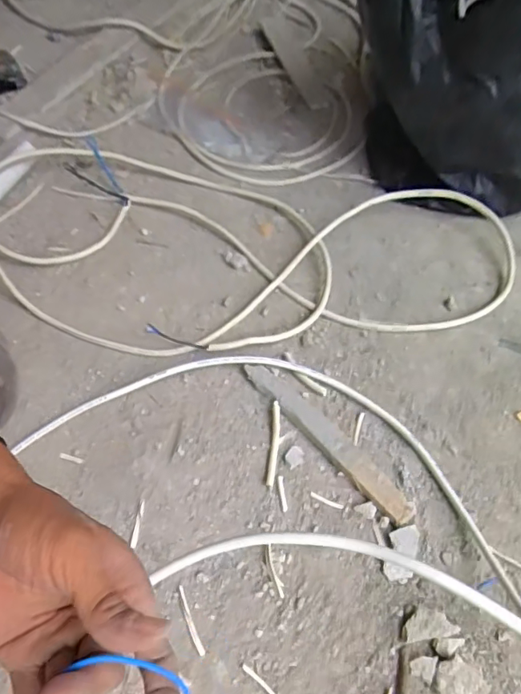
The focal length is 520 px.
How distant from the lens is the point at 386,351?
704 mm

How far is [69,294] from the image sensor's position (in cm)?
72.6

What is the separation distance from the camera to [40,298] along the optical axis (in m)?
0.715

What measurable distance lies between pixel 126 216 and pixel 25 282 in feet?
0.609

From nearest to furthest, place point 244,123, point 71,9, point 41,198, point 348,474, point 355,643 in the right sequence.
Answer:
point 355,643 → point 348,474 → point 41,198 → point 244,123 → point 71,9

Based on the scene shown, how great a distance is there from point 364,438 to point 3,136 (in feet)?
2.338

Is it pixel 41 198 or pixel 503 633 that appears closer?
pixel 503 633

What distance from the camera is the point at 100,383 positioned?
64.1cm

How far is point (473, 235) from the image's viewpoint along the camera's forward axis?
865 mm

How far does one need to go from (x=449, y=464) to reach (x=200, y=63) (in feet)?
2.790

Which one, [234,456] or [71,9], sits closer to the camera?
[234,456]

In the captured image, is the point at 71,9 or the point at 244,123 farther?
the point at 71,9

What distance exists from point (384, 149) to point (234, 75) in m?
0.347

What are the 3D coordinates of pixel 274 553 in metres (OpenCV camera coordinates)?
(0.013, 0.227, 0.515)

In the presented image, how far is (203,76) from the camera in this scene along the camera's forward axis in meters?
1.066

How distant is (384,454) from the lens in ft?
1.992

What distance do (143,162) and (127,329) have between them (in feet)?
1.066

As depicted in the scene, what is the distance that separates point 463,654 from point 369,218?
0.629 metres

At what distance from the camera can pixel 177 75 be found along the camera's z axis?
3.459 ft

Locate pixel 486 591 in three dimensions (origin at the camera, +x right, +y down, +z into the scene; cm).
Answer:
(23.4, 26.3, 51.6)

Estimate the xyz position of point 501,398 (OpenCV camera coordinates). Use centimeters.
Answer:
(29.4, 8.1, 67.4)

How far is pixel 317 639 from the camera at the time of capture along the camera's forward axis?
46.9 cm

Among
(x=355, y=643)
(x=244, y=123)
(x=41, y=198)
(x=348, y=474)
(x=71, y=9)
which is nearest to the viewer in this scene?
(x=355, y=643)
